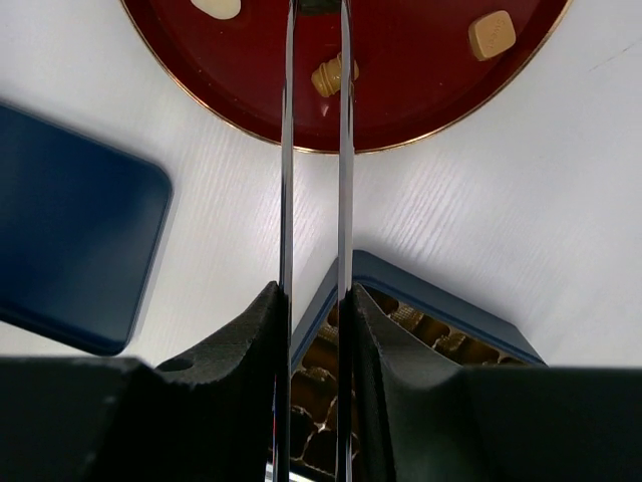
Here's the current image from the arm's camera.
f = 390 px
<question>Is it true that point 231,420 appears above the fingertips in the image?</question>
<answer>no</answer>
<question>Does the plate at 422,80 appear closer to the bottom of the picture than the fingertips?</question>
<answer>no</answer>
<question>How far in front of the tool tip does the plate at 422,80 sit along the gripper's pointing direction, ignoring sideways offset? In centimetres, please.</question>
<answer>17.8 centimetres</answer>
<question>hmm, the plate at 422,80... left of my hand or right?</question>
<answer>right</answer>
